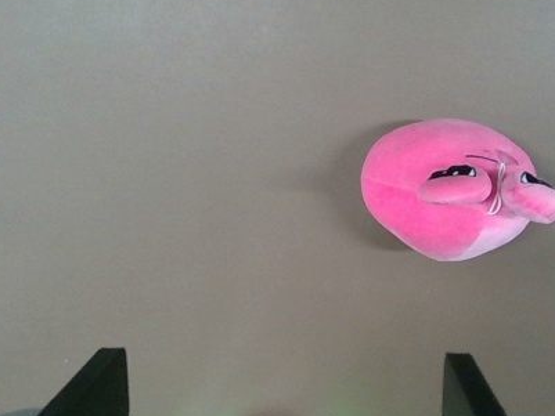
Question: Say the depth of the point at x=103, y=191. (in cm)
Answer: 67.1 cm

Question: Along the viewing direction, how far away is the point at x=325, y=107? (in cm)
Answer: 61.3 cm

Question: camera to the point at x=184, y=398 distance pls
(in cm)
Answer: 73.3 cm

Question: The point at x=249, y=108 or the point at x=548, y=216: which one is farther away from the camera?
Answer: The point at x=249, y=108

Question: Is the point at x=400, y=326 more distant from the camera than 40 cm? Reply YES or NO.
Answer: YES

